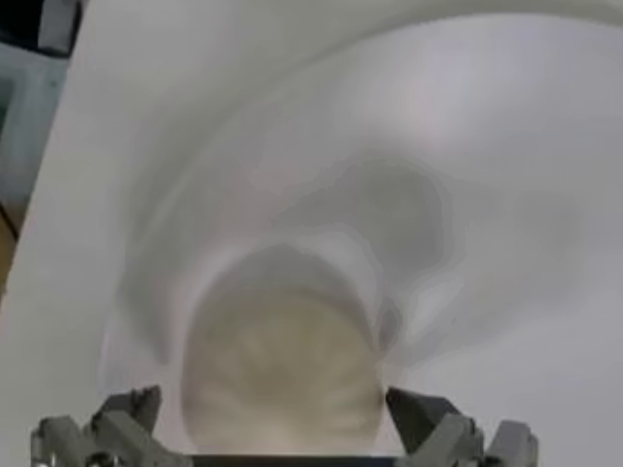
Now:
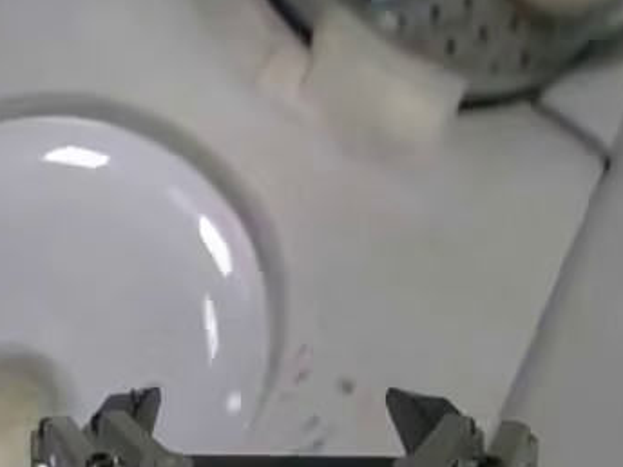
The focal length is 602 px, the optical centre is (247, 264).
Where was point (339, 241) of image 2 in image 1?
out of view
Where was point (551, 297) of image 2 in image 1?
out of view
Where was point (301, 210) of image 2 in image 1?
out of view
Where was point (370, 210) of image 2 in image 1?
out of view
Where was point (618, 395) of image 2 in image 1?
out of view
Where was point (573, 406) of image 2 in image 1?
out of view
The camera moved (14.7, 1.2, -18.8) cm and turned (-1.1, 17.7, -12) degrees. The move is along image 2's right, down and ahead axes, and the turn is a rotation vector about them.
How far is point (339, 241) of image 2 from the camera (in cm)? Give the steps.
Same point in image 1: out of view, so can't triangulate
Depth ~ 51.2 cm
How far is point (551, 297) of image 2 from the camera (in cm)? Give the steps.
Same point in image 1: out of view, so can't triangulate
Depth ~ 55.7 cm
